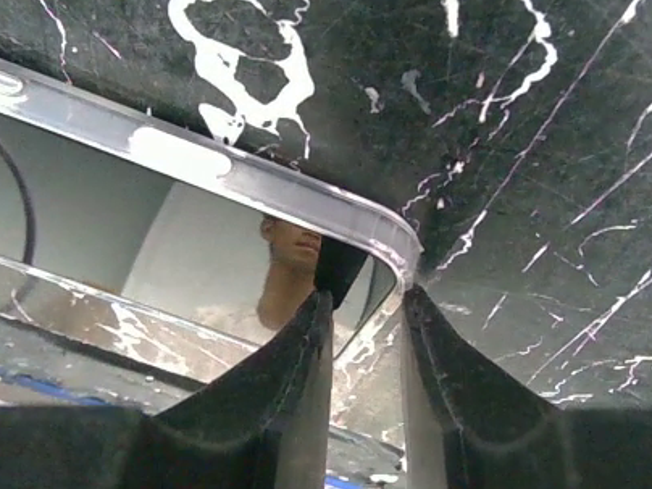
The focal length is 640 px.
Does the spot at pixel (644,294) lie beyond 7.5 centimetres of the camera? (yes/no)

yes

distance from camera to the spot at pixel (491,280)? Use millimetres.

around 141 millimetres

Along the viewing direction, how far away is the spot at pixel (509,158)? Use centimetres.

around 11 centimetres

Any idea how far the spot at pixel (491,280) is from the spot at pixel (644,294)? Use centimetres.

around 3 centimetres

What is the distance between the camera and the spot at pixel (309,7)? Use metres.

around 0.10 metres

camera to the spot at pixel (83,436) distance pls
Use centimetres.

around 3 centimetres

